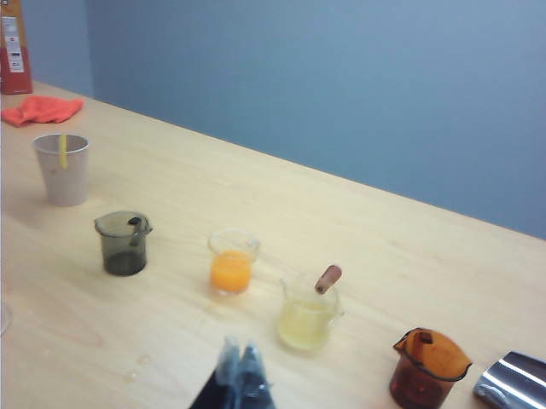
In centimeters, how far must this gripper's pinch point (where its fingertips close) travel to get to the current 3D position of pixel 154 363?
32.2

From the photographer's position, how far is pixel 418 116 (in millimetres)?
1194

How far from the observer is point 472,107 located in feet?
3.677

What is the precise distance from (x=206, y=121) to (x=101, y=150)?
835 millimetres

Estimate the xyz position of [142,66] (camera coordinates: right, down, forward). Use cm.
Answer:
(-57.1, -57.3, 163.6)

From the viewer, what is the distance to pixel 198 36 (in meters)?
1.449

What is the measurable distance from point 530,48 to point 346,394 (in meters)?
1.044

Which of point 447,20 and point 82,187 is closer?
point 82,187

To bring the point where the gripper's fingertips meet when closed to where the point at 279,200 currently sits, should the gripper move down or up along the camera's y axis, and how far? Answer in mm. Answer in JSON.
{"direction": "up", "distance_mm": 42}

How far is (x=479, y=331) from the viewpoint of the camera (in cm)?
47.9

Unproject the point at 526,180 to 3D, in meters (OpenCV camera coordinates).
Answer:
(0.725, -0.067, 1.136)

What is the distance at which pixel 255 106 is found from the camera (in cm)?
144.2

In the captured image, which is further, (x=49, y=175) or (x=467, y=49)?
(x=467, y=49)

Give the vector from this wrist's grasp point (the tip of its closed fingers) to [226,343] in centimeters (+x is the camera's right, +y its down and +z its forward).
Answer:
(-4.5, 11.0, 31.1)

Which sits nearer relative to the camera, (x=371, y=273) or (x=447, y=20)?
(x=371, y=273)

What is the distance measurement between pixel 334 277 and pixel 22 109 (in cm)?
80.0

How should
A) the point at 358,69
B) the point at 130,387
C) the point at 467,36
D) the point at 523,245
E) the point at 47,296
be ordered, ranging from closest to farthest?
the point at 130,387 < the point at 47,296 < the point at 523,245 < the point at 467,36 < the point at 358,69

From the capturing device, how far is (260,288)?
0.490 metres

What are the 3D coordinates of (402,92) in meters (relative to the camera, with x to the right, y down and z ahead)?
(0.380, -0.339, 1.190)

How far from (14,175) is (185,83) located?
1.017 meters

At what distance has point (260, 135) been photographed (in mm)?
1479

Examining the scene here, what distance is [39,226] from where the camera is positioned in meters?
0.535

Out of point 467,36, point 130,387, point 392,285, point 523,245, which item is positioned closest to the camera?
point 130,387

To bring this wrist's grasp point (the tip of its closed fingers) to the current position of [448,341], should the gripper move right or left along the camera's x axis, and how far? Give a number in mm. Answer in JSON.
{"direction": "right", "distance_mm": 173}

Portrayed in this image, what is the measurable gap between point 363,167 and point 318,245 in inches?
31.45

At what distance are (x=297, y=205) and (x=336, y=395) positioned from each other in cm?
37.0

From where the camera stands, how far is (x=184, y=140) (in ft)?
2.918
